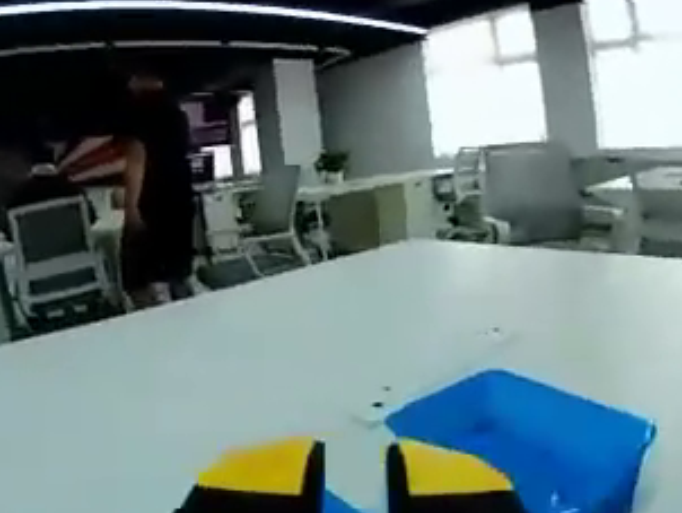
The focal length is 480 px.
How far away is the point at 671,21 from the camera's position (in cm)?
328.6

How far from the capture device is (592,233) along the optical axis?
1987 millimetres

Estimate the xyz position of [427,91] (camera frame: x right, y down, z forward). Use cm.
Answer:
(98.9, -185.5, 510.5)

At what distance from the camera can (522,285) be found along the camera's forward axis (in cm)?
79.4

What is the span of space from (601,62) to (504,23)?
3.795 feet

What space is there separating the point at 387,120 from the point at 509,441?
17.142 feet

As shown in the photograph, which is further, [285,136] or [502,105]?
[285,136]

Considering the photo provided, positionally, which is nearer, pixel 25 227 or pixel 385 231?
pixel 25 227

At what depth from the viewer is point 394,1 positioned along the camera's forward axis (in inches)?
167.38

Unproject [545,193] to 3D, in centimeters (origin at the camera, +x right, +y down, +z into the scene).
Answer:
(94.5, -28.2, 204.8)

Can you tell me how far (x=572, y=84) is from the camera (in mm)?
4190

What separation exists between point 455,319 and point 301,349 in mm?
229

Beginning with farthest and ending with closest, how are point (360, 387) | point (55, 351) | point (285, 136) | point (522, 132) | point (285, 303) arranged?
point (285, 136)
point (522, 132)
point (285, 303)
point (55, 351)
point (360, 387)

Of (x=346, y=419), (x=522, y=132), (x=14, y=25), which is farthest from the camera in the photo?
(x=522, y=132)

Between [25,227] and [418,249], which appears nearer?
[418,249]

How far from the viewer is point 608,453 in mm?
293

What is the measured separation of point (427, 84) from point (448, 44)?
0.544 meters

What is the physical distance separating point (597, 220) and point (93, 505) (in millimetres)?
2150

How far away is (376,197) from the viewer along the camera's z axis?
421.3 centimetres

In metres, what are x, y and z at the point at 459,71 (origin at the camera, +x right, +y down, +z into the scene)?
(1.339, -2.065, 4.951)

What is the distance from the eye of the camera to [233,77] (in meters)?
5.287

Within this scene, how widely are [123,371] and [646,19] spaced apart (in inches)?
194.82

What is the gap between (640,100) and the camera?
12.324 feet
